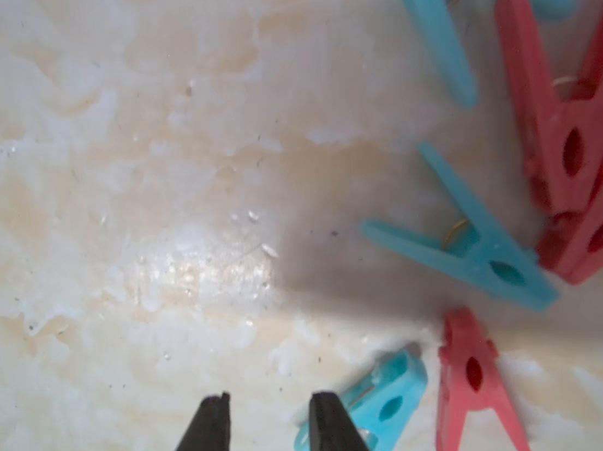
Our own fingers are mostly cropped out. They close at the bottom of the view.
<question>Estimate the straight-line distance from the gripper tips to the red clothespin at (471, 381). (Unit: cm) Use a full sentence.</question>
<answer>Right now, the red clothespin at (471, 381) is 6.6 cm from the gripper tips.</answer>
